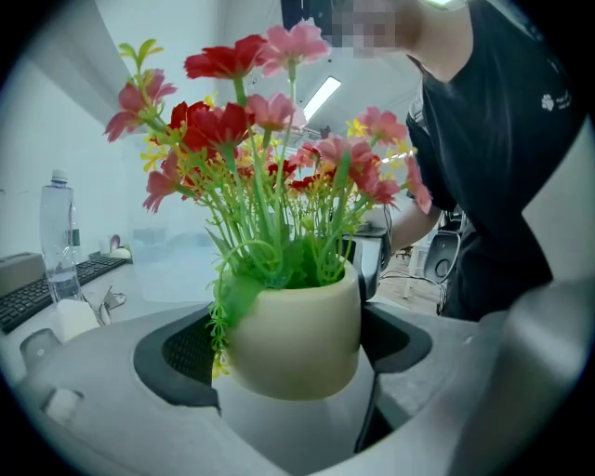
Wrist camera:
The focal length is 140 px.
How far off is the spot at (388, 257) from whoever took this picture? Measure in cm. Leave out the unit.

17.2

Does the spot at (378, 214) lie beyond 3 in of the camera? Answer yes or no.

yes

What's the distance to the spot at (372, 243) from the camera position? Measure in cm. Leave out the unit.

14.6

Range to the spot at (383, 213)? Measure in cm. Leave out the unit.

16.7

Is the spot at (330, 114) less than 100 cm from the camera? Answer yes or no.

no

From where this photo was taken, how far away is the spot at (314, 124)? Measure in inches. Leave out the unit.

105.7

